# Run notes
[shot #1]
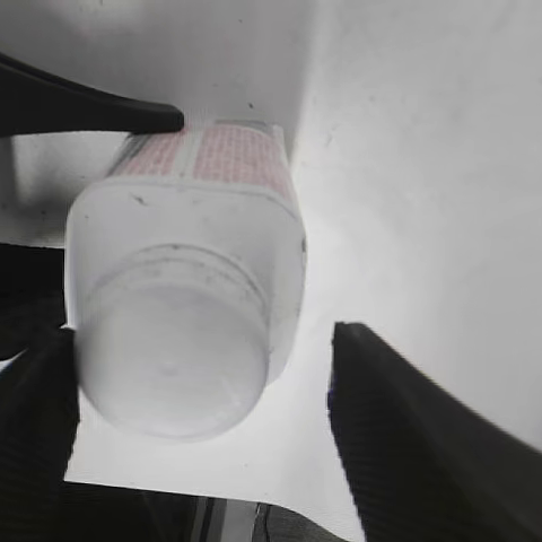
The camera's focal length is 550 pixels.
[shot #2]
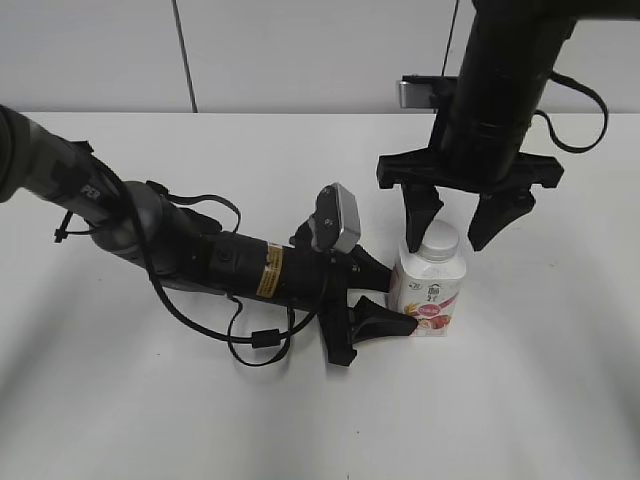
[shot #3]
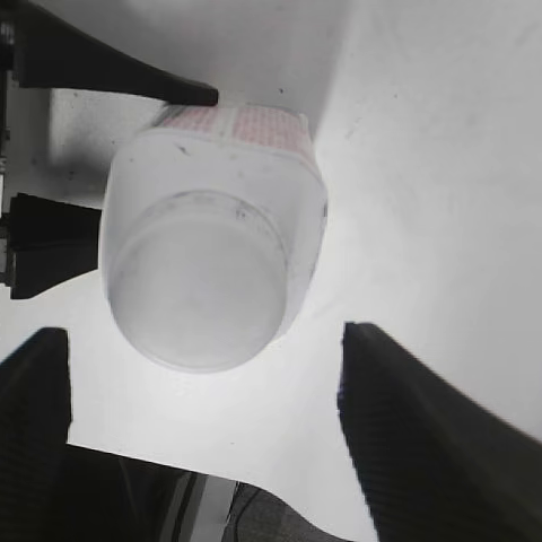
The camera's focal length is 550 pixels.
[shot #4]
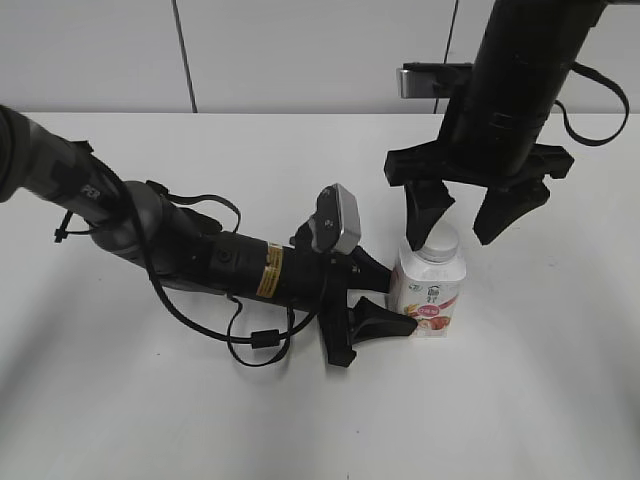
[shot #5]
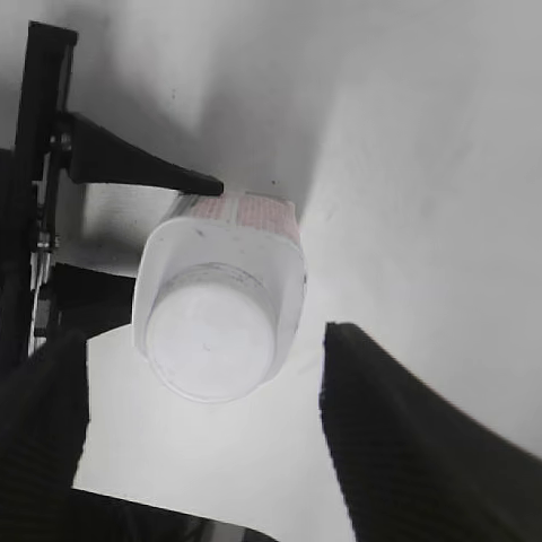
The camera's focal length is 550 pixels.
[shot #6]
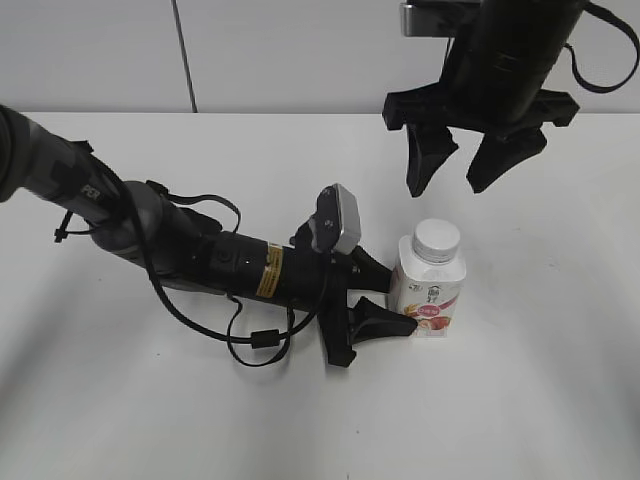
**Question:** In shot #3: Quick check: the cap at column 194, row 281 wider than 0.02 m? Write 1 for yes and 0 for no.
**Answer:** 1

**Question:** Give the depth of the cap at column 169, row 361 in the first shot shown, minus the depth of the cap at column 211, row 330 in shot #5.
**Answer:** -0.055 m

